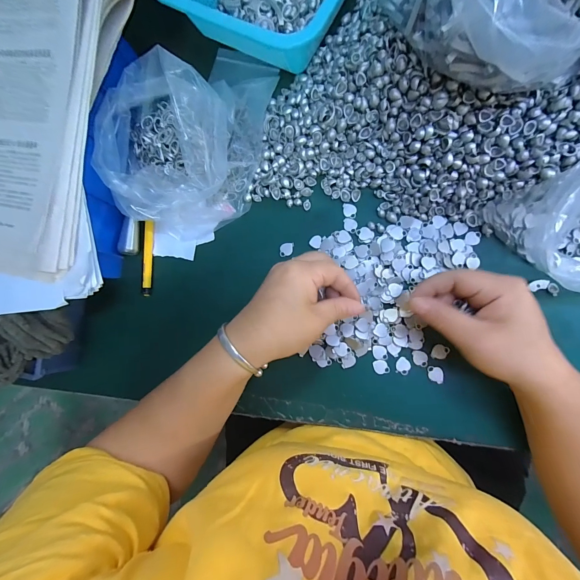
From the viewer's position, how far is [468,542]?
18.1cm

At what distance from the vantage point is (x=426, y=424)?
0.29 m

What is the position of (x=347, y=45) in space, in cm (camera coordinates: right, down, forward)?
(5.9, -25.1, 31.2)

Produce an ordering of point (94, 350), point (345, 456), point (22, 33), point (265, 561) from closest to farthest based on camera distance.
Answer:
point (265, 561) → point (345, 456) → point (22, 33) → point (94, 350)

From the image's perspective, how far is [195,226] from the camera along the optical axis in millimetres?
334

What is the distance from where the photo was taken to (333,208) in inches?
12.71

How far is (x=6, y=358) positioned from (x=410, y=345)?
0.39 m

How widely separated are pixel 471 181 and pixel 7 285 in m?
0.44

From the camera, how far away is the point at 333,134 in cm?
30.0

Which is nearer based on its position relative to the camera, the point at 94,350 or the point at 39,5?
the point at 39,5

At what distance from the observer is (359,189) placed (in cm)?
31.6

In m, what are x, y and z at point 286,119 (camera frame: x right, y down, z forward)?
(-0.004, -0.180, 0.319)

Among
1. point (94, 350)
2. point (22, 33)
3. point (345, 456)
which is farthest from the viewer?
point (94, 350)

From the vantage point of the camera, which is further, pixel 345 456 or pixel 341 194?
pixel 341 194

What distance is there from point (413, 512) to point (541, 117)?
1.087 ft

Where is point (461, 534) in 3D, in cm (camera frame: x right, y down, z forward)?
(10.5, 14.9, 18.5)

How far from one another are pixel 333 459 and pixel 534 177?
30.4 centimetres

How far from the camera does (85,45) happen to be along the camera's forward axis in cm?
24.7

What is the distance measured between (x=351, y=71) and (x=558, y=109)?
0.599 feet

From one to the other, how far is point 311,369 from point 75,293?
227mm

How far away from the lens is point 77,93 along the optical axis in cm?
24.9

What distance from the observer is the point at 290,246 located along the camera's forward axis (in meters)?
0.33
